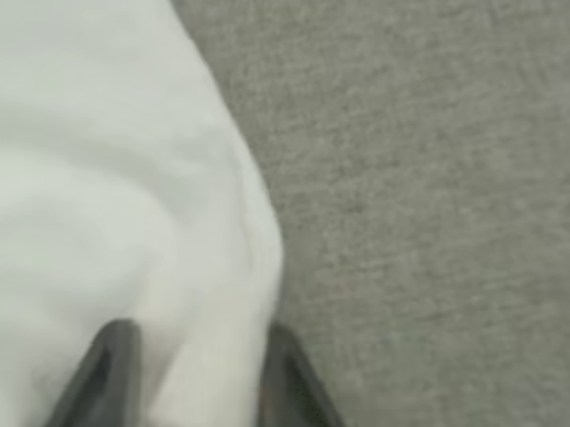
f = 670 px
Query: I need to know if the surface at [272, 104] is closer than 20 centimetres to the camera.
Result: Yes
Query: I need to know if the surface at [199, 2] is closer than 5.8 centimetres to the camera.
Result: No
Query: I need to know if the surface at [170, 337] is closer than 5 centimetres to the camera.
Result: No
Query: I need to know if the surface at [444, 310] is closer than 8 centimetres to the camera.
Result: No
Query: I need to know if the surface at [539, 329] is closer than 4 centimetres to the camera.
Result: No
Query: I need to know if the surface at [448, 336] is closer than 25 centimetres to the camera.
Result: Yes
